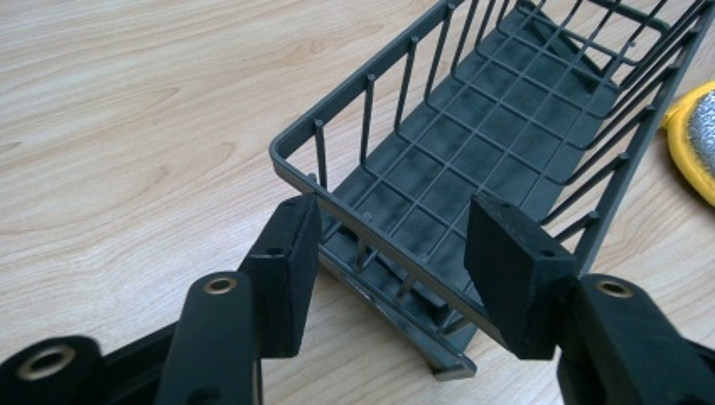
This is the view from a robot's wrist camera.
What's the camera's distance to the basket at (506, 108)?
I'd estimate 236 mm.
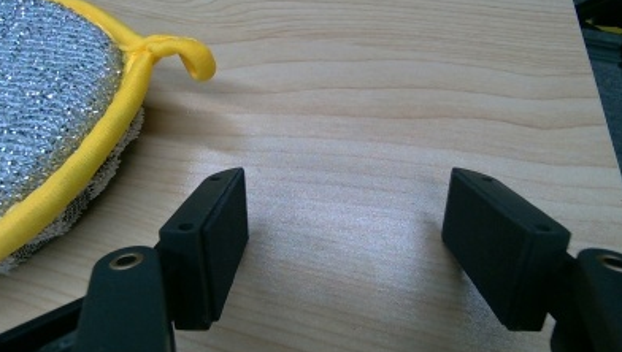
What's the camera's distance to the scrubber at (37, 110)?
I'd estimate 95 mm.
